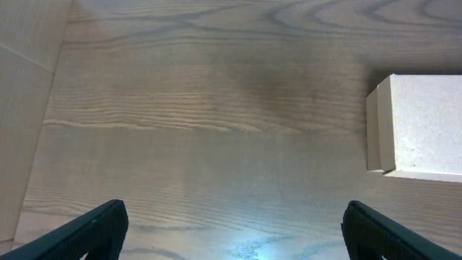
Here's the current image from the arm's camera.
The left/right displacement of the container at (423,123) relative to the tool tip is 25.4 cm to the right.
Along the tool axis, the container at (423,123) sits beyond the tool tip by 21.0 cm.
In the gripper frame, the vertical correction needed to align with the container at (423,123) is 5.6 cm down.
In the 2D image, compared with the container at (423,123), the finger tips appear lower.
